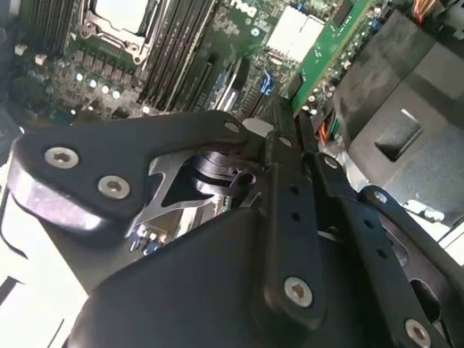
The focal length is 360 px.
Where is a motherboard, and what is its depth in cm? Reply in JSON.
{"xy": [153, 20], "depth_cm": 33.5}
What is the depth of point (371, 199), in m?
0.12
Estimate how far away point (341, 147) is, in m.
0.32
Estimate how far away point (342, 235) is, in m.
0.10
